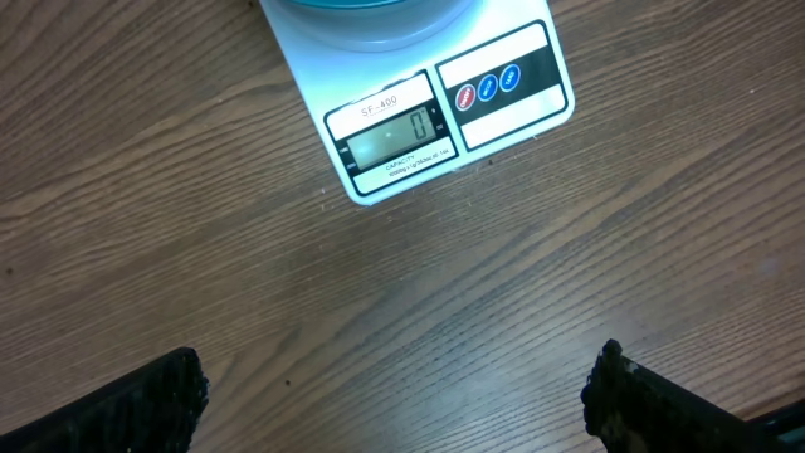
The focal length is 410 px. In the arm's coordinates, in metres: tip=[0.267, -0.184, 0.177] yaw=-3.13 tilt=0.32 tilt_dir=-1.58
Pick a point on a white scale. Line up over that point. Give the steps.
White scale: pixel (432, 76)
Spot straight below the gripper: (400, 239)
Gap right in the image ≈ 0.018 m
Gap up in the image ≈ 0.102 m
Image right, in the arm's axes = (cos(yaw), sin(yaw)) = (cos(-3.13), sin(-3.13)) = (-1.000, -0.012)
Image up, in the arm's axes = (-sin(yaw), cos(yaw)) = (0.012, -1.000)
Move = gap right × image right + gap up × image up = 0.018 × (-1.000, -0.012) + 0.102 × (0.012, -1.000) = (-0.017, -0.102) m
New position = tip + move = (0.267, -0.184) + (-0.017, -0.102) = (0.250, -0.286) m
Length of the move = √((-0.017)² + (-0.102)²) = 0.103 m
Lined up before the move (within 0.02 m)? 0.103 ≥ 0.02, so no
